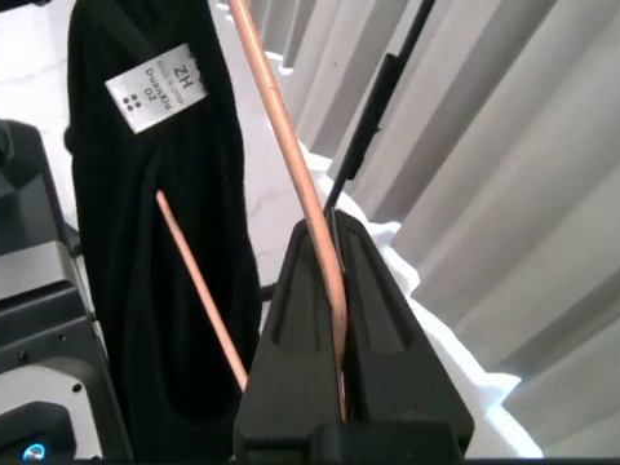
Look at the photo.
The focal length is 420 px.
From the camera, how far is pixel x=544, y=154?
103.5 centimetres

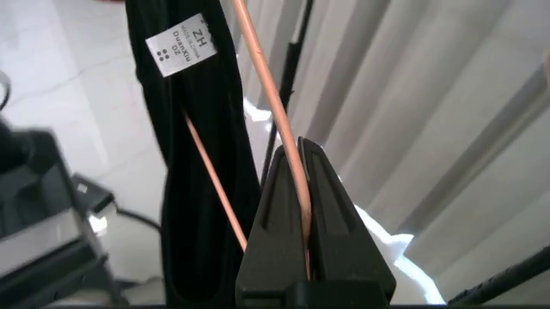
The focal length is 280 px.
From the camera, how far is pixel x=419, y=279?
114.6 centimetres

